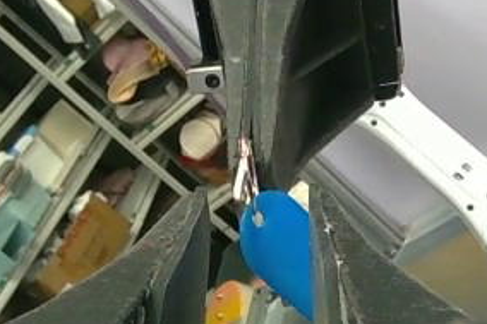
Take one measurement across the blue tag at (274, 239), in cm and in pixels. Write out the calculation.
True size ≈ 2.4 cm
Endpoints: (273, 190), (276, 293)
Apparent size = √((276 - 273)² + (293 - 190)²) = 103 px
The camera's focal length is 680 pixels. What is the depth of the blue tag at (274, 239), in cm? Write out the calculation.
Distance from the camera = focal length · true size / apparent size = 680 · 2.4 / 103 = 15.8 cm
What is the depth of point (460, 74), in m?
0.800
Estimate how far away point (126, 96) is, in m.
2.503
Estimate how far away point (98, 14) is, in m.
2.409
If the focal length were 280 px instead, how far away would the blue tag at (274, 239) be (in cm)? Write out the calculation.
Distance from the camera = focal length · true size / apparent size = 280 · 2.4 / 103 = 6.5 cm
